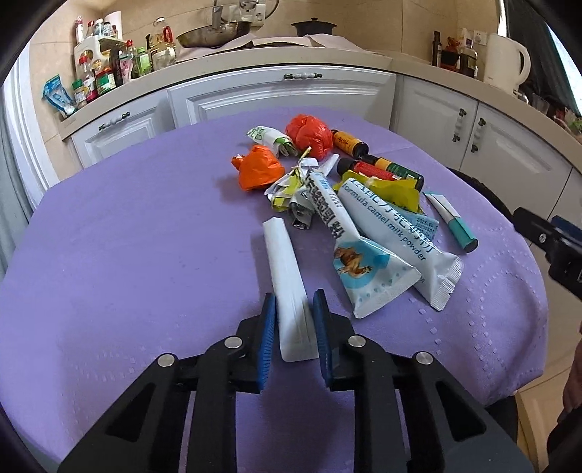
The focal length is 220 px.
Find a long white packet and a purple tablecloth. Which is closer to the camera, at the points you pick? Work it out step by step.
Long white packet: pixel (282, 262), depth ≈ 12.8 cm
Purple tablecloth: pixel (127, 237), depth ≈ 16.6 cm
Compare the depths: 12.8 < 16.6
Closer to the camera: long white packet
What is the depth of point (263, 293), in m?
0.129
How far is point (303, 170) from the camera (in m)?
0.205
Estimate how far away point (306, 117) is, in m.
0.246
